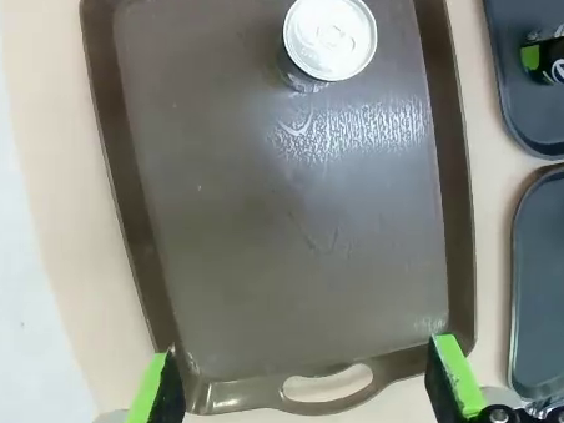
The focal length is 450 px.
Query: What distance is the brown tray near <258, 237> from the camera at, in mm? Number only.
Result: 376
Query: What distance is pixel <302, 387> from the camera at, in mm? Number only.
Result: 406
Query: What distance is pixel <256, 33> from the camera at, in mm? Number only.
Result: 339
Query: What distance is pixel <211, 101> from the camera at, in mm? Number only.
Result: 349
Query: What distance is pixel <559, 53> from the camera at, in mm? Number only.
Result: 297
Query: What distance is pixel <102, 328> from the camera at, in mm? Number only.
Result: 390
